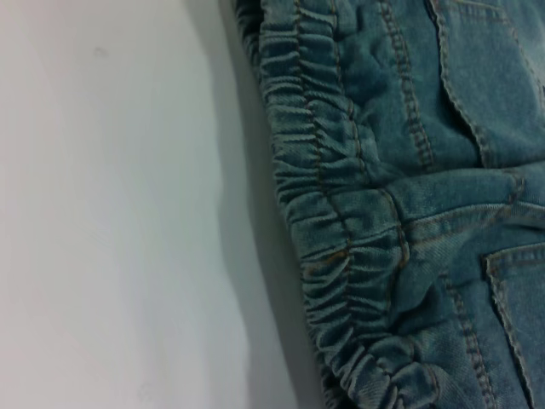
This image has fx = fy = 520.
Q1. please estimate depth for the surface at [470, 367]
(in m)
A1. 0.234 m.

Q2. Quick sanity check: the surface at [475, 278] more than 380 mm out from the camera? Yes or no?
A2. No.

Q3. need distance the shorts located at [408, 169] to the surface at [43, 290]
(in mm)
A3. 165 mm.

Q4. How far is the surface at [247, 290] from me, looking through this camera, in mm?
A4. 191 mm.

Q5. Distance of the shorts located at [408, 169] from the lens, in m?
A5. 0.243 m.

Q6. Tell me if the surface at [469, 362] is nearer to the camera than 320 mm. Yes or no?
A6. Yes.

